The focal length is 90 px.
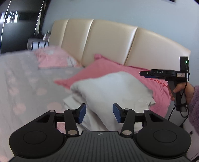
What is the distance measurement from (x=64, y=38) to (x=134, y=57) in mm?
978

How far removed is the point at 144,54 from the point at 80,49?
69.1cm

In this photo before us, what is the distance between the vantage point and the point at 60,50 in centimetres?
100.6

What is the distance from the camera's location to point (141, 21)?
0.65 m

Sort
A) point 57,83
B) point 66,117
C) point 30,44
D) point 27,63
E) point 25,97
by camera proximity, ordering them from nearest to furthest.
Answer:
point 66,117, point 25,97, point 57,83, point 27,63, point 30,44

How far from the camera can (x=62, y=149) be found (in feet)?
0.13

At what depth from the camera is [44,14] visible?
1.52 meters

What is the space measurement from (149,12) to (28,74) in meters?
1.13

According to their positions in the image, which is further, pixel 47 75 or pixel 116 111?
pixel 47 75

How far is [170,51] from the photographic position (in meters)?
0.50

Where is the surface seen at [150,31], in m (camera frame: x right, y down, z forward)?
(0.385, -0.392, 0.562)

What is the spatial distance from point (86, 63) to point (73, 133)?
95.2 centimetres

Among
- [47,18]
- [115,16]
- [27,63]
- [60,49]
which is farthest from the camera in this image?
[47,18]

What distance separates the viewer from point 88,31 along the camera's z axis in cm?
87.6

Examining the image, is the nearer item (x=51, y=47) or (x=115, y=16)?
(x=115, y=16)

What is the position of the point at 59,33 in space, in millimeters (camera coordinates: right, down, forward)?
(-636, -764, 1187)

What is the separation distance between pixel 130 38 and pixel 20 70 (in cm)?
91.1

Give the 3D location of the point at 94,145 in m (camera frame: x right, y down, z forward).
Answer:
(-0.004, 0.038, 0.047)

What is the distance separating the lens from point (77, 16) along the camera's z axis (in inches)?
41.38

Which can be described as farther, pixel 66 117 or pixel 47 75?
pixel 47 75

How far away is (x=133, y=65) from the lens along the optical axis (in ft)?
2.30

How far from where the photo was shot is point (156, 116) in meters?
0.08

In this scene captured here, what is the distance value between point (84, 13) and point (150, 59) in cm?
102.0
